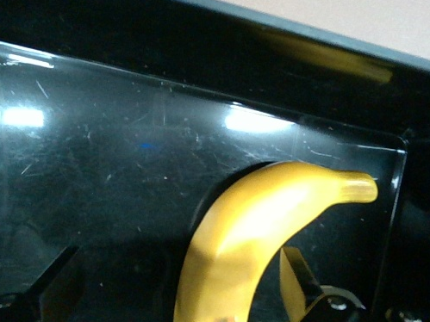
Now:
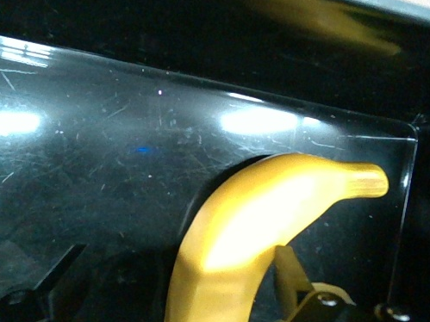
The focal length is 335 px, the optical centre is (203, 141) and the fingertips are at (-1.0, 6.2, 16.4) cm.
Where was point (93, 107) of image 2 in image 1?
[117, 115]
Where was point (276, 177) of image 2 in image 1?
[278, 184]
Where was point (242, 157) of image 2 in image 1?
[248, 163]
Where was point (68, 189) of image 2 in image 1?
[92, 188]
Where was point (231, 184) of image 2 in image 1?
[238, 188]
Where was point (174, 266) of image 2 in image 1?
[185, 260]
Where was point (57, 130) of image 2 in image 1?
[84, 135]
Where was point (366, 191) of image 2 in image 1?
[358, 197]
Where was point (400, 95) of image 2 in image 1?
[390, 113]
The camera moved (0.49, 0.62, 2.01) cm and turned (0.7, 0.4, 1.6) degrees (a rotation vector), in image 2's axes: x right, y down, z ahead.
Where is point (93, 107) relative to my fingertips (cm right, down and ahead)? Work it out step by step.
Match in image 1: (117, 115)
Lens distortion: small
Without the rotation = (117, 115) rotated by (-0.7, -0.4, -1.6) degrees = (114, 122)
Parallax in x = 114 - 93 = 21 px
Pixels from centre = 114 - 203 = -89 px
Depth = (focal length * move right - pixels from centre * move ahead) / parallax = (335 * 0.49 - (-89) * 2.01) / 21 = (164.15 - (-178.89)) / 21 = 343.04 / 21 = 16.3 cm
Right of the camera = (x - centre x) * depth / focal length = (93 - 203) * 16.3 / 335 = -5.4 cm
Down from the camera = (y - centre y) * depth / focal length = (107 - 141) * 16.3 / 335 = -1.7 cm
Offset = (right, down, depth) - fingertips = (-5.4, -1.7, 16.3) - (-1.0, 6.2, 16.4) = (-4.4, -7.9, -0.1) cm
Would the fingertips close on that exact spot? no
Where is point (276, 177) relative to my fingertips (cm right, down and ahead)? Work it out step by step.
Match in image 1: (278, 184)
Lens distortion: small
Without the rotation = (278, 184) rotated by (-0.7, -0.4, -1.6) degrees = (277, 186)
Parallax in y = 186 - 177 = 9 px, too small to triangulate
Depth ~ 14.7 cm
Right of the camera = (x - centre x) * depth / focal length = (276 - 203) * 14.7 / 335 = 3.2 cm
Down from the camera = (y - centre y) * depth / focal length = (177 - 141) * 14.7 / 335 = 1.6 cm
Offset = (right, down, depth) - fingertips = (3.2, 1.6, 14.7) - (-1.0, 6.2, 16.4) = (4.2, -4.6, -1.7) cm
Would the fingertips close on that exact spot? no
